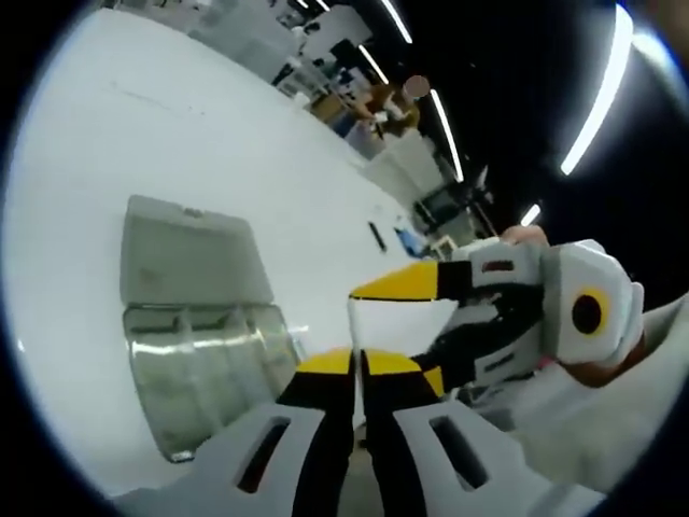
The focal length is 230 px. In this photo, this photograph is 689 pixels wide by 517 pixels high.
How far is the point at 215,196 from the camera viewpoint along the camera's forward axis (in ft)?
0.925

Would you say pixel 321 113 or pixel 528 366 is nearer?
pixel 528 366

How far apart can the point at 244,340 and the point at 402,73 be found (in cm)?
514.8

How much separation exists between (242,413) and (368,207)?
0.806m

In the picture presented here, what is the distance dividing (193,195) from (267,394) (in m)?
0.264

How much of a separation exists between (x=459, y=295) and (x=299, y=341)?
0.751ft

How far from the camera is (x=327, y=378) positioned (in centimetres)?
7.8

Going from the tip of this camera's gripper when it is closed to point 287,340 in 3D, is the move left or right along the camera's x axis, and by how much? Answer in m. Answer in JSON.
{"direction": "left", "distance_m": 0.066}

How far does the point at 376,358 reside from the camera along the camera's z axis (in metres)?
0.098

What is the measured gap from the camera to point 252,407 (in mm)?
173

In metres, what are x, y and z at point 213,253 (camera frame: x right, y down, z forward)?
(-0.160, 0.003, 0.224)

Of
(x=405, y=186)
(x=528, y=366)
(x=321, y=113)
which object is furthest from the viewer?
(x=321, y=113)

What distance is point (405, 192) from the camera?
1510 millimetres

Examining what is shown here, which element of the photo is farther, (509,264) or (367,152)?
(367,152)

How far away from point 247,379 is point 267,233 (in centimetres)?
22.2

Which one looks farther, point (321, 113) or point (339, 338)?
point (321, 113)

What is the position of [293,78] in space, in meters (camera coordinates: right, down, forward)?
(-0.760, -2.130, 2.162)

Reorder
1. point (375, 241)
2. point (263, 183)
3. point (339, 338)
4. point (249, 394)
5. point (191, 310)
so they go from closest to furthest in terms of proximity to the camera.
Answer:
point (191, 310), point (249, 394), point (339, 338), point (263, 183), point (375, 241)

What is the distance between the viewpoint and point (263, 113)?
0.560 meters

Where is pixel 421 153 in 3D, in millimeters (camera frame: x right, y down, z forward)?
(382, -556, 1192)

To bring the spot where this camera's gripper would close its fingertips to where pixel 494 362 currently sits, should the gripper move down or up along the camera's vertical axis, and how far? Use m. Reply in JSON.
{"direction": "down", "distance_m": 0.021}

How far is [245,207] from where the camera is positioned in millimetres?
327

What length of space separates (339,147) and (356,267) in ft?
2.655

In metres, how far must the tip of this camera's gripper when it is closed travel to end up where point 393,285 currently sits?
0.040

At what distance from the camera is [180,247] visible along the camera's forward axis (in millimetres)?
188

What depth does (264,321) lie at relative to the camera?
0.730ft

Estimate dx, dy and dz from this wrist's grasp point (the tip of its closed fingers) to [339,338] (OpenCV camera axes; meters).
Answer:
(-0.022, 0.090, 0.222)
